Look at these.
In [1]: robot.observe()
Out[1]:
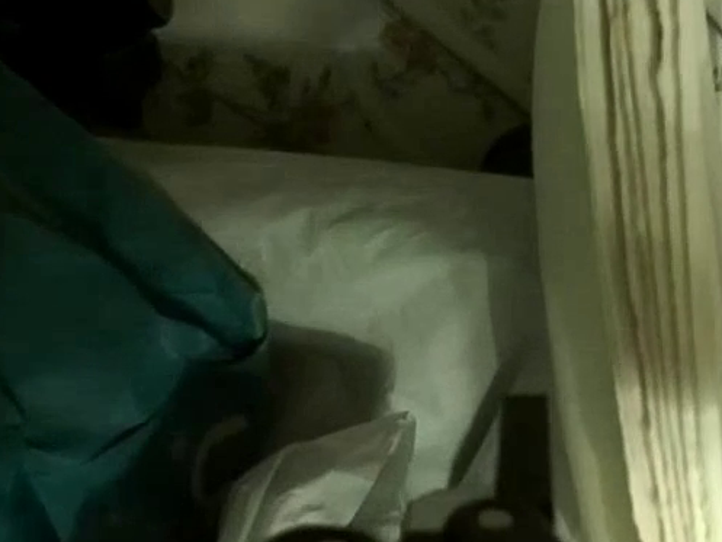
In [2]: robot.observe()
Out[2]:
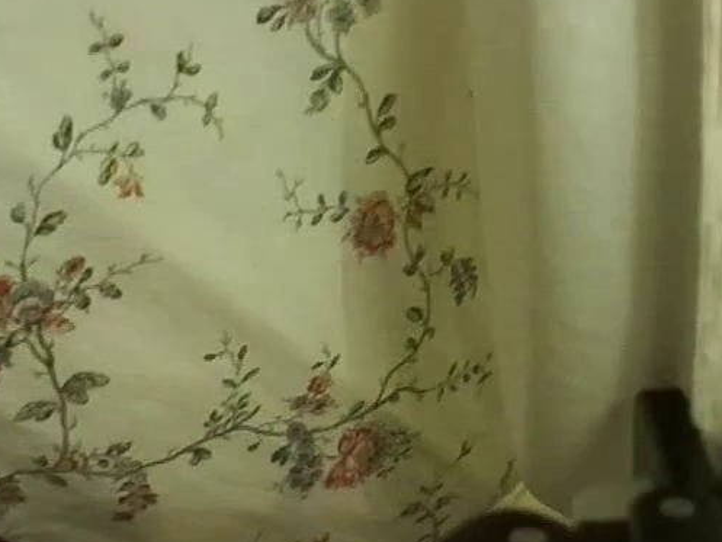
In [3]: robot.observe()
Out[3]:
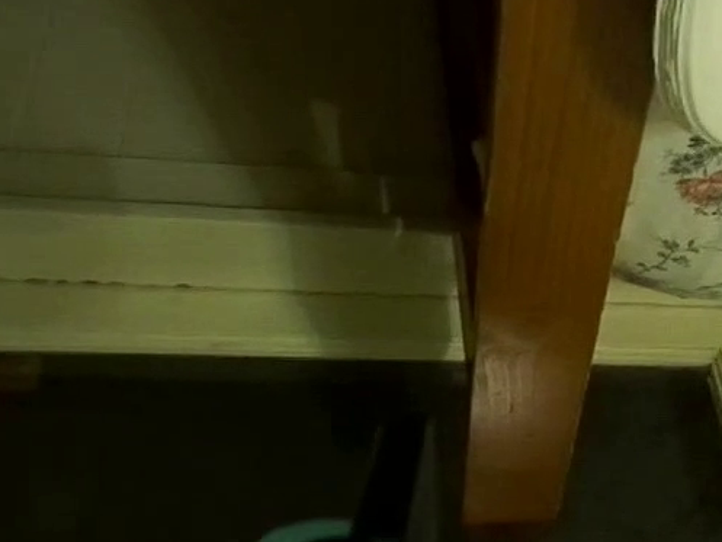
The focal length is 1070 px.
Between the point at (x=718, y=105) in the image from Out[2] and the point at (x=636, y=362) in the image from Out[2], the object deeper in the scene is the point at (x=636, y=362) in the image from Out[2].
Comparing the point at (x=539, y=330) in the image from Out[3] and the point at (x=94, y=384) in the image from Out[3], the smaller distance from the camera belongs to the point at (x=539, y=330) in the image from Out[3].
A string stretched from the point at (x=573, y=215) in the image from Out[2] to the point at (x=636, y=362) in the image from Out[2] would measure 2.6 centimeters.
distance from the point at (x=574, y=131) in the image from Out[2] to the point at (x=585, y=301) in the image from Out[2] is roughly 2.7 centimeters
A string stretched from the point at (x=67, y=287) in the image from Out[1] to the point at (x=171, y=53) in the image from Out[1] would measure 18.3 centimeters.
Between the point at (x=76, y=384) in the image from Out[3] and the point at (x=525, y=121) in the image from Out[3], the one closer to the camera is the point at (x=525, y=121) in the image from Out[3].
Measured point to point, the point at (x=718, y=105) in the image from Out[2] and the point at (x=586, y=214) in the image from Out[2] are 2.8 centimeters apart.
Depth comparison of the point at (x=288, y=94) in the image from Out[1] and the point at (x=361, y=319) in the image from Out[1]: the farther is the point at (x=288, y=94) in the image from Out[1].
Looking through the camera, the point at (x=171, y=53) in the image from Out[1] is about 42.9 centimeters away.
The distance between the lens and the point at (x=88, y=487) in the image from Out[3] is 80.7 centimeters.
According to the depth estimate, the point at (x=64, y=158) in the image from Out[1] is 28.3 centimeters from the camera.
